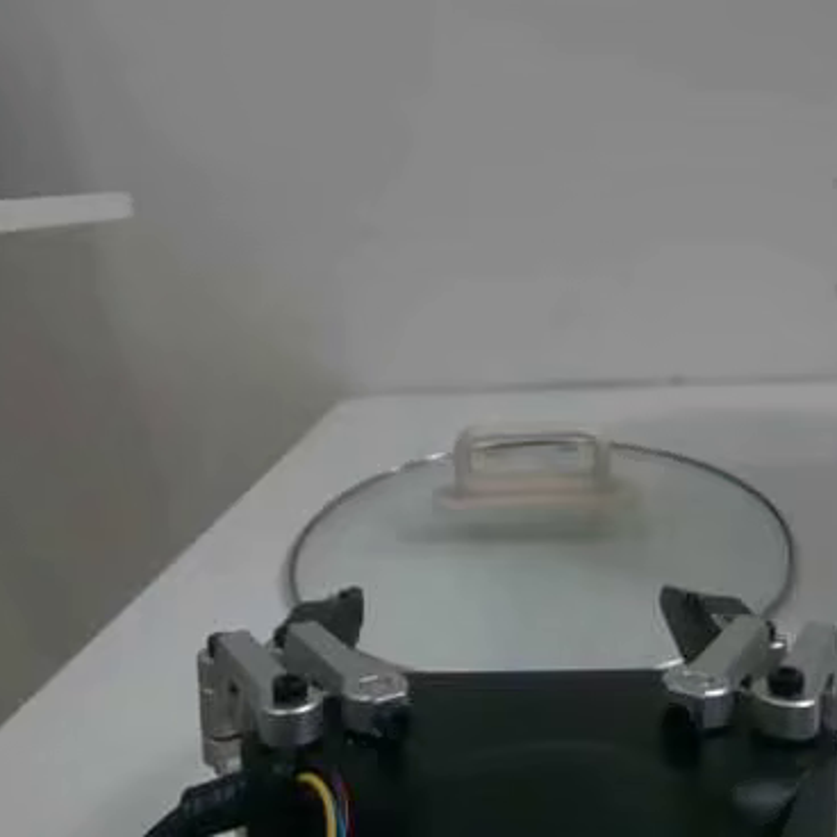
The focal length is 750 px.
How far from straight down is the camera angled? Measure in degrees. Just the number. 72
